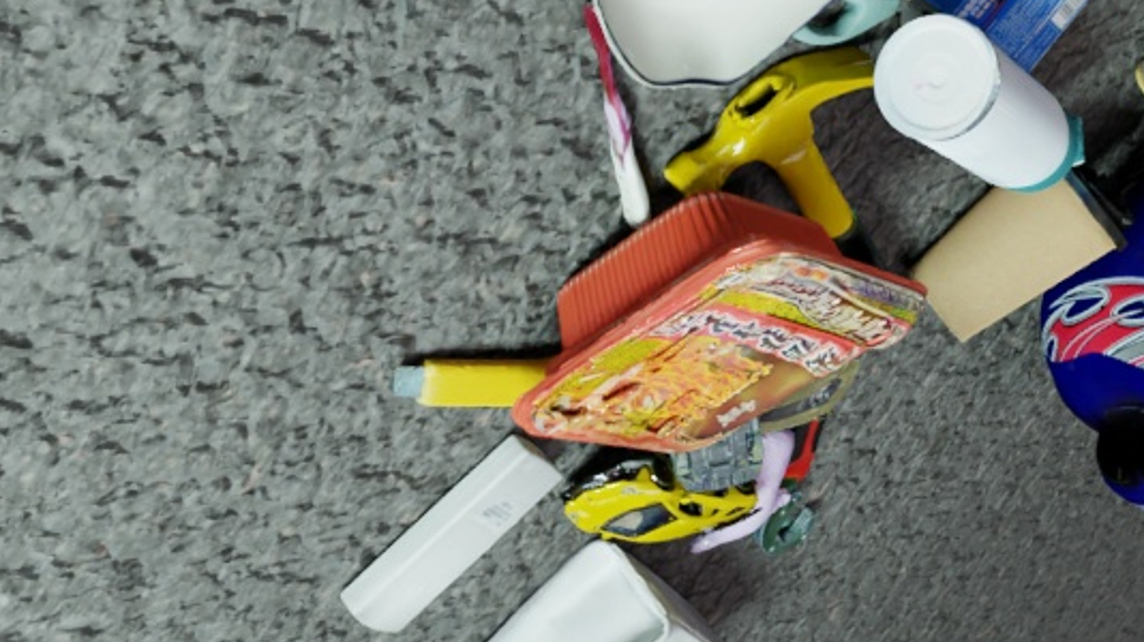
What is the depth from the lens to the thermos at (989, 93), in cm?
110.8
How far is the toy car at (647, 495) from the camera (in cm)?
120.8
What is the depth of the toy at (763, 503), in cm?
131.0
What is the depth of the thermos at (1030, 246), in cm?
128.8
